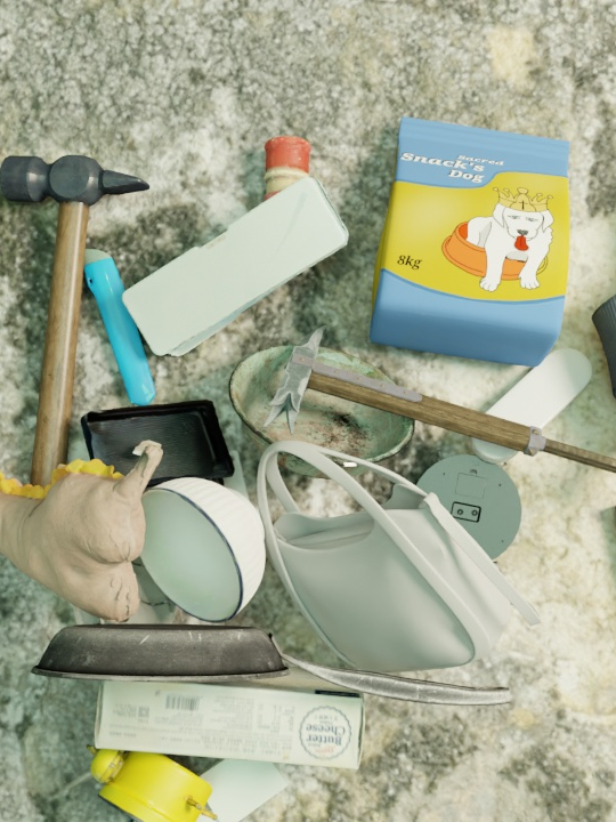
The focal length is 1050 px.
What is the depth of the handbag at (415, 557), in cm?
81.1
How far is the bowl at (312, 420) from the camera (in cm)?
87.5
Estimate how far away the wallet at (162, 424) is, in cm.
88.3
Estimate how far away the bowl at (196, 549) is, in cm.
81.9
